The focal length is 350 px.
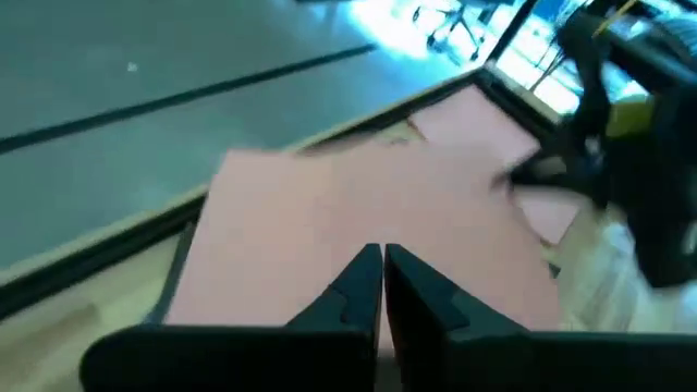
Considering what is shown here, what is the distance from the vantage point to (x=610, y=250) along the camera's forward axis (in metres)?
0.56

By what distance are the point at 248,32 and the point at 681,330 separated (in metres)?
2.24

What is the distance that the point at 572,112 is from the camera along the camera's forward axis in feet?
0.75

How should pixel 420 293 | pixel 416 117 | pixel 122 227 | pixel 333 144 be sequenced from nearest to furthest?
1. pixel 420 293
2. pixel 122 227
3. pixel 333 144
4. pixel 416 117

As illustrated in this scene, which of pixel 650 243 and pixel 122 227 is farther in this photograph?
pixel 122 227

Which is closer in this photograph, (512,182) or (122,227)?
(512,182)

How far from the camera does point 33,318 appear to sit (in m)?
0.28

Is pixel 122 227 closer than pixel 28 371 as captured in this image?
No

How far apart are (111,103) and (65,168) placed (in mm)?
365

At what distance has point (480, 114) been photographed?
2.242 feet

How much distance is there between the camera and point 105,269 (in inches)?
12.57

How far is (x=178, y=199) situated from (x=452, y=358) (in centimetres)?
37.8

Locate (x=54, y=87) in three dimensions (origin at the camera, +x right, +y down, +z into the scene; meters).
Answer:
(-1.214, -0.464, 1.427)

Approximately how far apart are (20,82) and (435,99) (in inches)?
65.73

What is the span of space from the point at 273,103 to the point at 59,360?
163.8 centimetres

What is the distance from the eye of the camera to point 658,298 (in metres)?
0.53

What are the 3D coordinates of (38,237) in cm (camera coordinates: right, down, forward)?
(-97.9, 11.6, 109.1)

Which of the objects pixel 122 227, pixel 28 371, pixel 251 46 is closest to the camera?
pixel 28 371

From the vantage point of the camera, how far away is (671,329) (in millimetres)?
497

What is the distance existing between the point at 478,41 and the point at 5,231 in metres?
2.90

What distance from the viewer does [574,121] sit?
0.749 ft

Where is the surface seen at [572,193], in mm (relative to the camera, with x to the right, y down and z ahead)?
(154, -5, 243)

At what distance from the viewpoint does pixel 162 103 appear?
1557 millimetres
